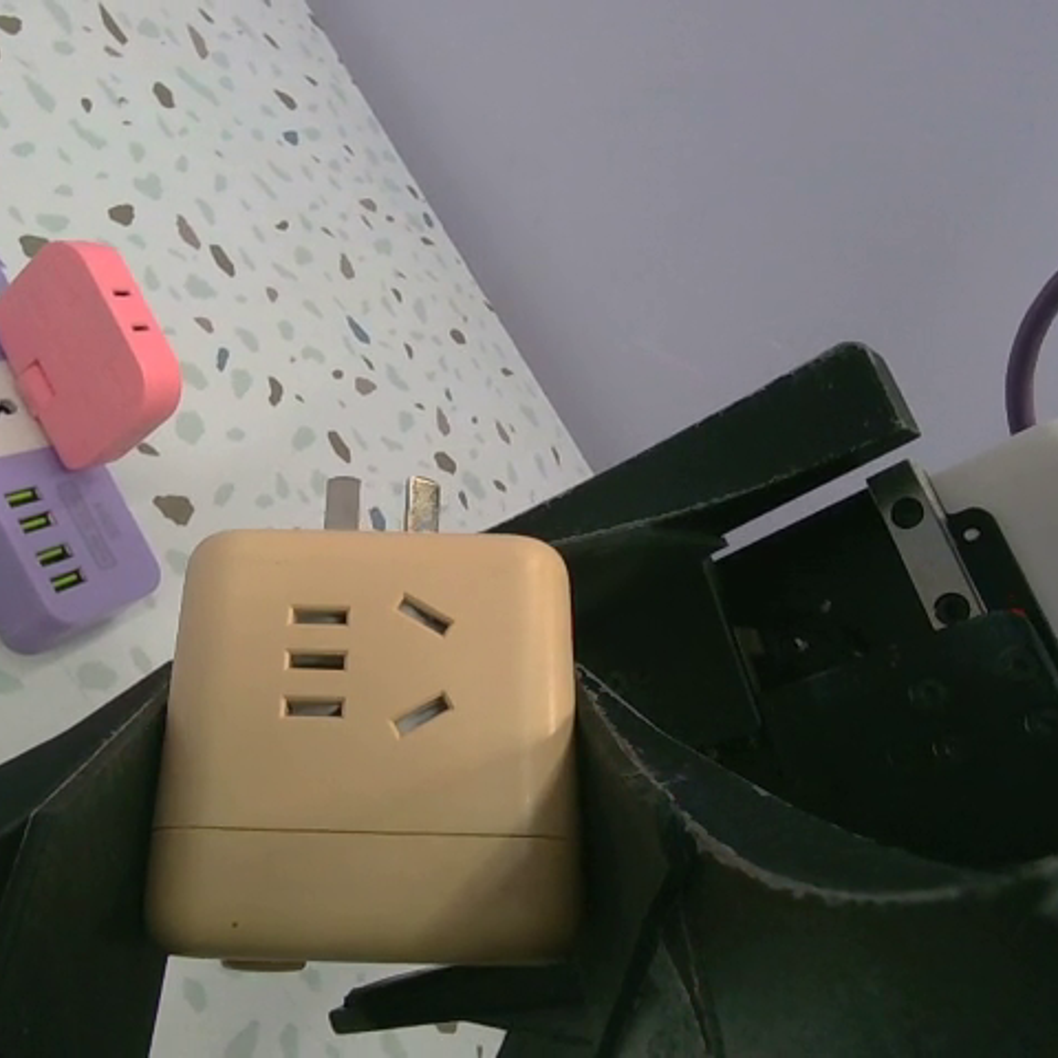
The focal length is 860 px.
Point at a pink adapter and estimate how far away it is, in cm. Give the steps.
Position in the image: (91, 358)
Edges: (35, 259), (136, 442)
Size in pixels = √((136 − 35)² + (442 − 259)²) = 209 px
True size ≈ 6.7 cm
Distance = focal length × true size / size in pixels = 860 × 6.7 / 209 = 27.6 cm
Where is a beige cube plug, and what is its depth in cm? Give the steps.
Position in the image: (366, 794)
Edges: (362, 959), (368, 533)
Size in pixels = √((368 − 362)² + (959 − 533)²) = 426 px
True size ≈ 5.5 cm
Distance = focal length × true size / size in pixels = 860 × 5.5 / 426 = 11.1 cm
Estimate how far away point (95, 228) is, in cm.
40.4
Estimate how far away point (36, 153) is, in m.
0.396
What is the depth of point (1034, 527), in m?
0.150
